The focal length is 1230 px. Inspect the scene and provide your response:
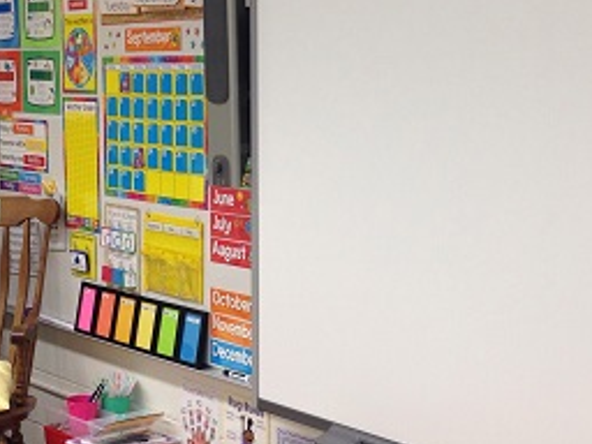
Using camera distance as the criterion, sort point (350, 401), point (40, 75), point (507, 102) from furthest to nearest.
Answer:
point (40, 75) > point (350, 401) > point (507, 102)

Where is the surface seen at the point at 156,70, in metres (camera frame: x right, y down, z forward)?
(-0.41, -0.44, 3.59)

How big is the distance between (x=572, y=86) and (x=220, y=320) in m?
1.45

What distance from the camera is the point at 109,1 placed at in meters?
3.76

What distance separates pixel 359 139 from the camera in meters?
2.78

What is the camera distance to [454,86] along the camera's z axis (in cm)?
254

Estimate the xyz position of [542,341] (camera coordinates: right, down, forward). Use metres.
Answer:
(0.49, 0.24, 2.42)

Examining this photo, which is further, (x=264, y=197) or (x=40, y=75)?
(x=40, y=75)

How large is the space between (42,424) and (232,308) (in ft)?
4.28

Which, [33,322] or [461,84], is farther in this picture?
[33,322]

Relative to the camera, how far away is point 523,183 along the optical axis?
2.42 metres

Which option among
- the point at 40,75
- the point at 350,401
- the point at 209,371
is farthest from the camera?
the point at 40,75

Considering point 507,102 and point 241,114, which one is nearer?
point 507,102

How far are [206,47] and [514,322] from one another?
1.17 m

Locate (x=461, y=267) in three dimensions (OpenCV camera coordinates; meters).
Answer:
(0.35, 0.09, 2.57)

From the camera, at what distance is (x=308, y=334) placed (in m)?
2.97

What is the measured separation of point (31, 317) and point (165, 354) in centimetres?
51

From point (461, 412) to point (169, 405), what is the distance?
1361mm

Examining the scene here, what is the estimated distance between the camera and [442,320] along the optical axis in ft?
8.62

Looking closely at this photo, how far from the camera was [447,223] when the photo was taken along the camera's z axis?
102 inches

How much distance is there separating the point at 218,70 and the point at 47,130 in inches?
48.4

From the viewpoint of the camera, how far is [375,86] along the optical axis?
2722 millimetres

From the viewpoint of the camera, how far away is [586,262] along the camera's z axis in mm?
2316
